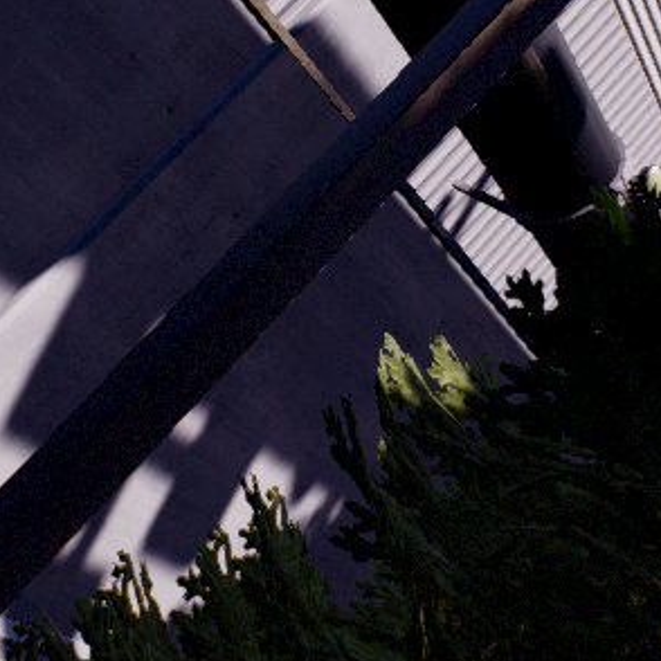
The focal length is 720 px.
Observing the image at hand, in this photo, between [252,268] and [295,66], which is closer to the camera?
[252,268]

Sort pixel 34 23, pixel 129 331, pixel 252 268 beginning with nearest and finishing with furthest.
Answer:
pixel 252 268 < pixel 34 23 < pixel 129 331

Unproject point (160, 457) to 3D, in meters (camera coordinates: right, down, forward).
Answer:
(-1.47, 1.06, 6.81)

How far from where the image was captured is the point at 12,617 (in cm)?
687

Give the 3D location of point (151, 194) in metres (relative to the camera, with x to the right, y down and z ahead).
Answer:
(-1.31, -1.04, 5.38)

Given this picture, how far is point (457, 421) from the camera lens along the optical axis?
13.6 feet

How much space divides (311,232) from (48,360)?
13.6ft

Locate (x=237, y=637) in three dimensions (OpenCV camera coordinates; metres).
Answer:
(-0.51, 1.71, 4.56)

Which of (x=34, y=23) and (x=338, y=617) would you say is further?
(x=34, y=23)

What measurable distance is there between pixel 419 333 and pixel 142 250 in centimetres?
320

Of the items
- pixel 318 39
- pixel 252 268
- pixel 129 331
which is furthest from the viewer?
pixel 129 331

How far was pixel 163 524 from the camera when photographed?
7.18 m

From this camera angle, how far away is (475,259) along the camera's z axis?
752 centimetres

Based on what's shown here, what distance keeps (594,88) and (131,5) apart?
4851 millimetres

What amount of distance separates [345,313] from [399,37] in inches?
116

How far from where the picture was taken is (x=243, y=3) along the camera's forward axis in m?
5.14

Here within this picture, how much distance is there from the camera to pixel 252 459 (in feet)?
24.1

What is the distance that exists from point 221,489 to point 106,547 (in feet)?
3.53

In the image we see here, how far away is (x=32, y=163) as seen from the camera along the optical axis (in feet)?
16.7

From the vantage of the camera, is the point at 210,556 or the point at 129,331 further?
the point at 129,331

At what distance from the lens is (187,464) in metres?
6.99

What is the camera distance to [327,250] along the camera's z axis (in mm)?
2117

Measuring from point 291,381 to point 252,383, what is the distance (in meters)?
0.40
